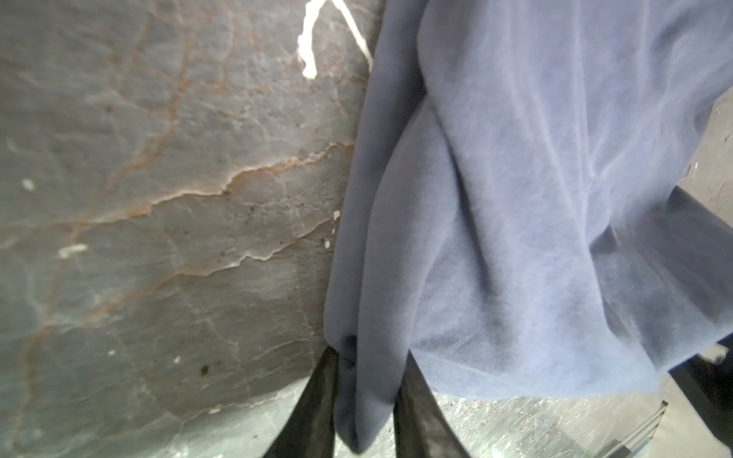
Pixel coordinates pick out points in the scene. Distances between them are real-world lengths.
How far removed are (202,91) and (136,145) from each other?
0.74 inches

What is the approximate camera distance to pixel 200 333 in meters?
0.074

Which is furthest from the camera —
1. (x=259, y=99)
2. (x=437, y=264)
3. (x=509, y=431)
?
(x=509, y=431)

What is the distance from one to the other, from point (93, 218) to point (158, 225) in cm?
1.2

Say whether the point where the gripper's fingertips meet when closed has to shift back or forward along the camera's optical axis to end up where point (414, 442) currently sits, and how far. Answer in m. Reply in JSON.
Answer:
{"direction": "back", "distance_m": 0.033}

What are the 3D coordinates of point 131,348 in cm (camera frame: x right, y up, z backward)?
(-6.2, -3.1, -6.8)

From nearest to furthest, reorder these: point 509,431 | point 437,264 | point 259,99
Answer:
1. point 259,99
2. point 437,264
3. point 509,431

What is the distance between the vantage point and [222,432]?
0.276ft

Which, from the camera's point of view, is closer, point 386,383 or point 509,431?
point 386,383

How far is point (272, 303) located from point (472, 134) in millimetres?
78

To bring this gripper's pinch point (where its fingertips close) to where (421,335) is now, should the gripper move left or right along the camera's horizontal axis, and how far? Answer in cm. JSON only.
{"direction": "right", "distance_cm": 2.2}

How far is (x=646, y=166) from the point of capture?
14.4cm

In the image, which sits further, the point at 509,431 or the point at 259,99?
the point at 509,431

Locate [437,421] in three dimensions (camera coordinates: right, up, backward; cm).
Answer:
(1.8, -4.8, -6.6)

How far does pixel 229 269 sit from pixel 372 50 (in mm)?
74

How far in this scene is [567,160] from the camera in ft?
0.317

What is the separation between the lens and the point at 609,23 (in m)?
0.095

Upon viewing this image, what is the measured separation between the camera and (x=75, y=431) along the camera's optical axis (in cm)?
6.6

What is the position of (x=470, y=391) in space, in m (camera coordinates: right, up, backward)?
(0.047, -0.070, -0.114)

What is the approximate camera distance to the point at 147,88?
0.189 ft

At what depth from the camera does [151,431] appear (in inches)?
2.93

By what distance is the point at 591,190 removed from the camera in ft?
0.392

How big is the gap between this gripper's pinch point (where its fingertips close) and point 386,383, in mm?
17

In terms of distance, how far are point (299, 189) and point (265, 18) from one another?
41 millimetres

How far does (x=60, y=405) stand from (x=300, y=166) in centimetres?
8.2

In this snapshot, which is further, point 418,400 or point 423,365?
point 423,365

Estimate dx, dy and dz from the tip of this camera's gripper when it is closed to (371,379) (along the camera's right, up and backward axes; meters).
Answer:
(0.003, 0.005, 0.014)
